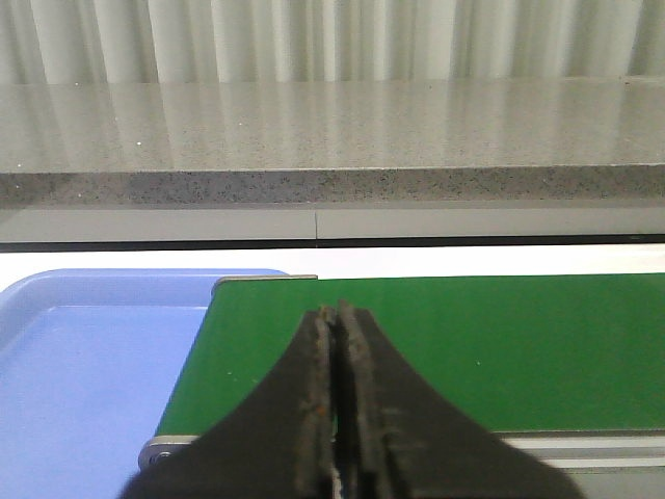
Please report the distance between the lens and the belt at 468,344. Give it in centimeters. Somewhere near 30.6 cm.
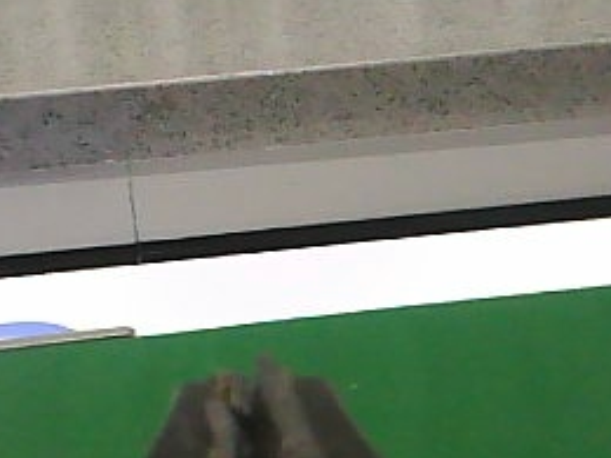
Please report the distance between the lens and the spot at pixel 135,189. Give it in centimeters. Somewhere near 54.6 cm.
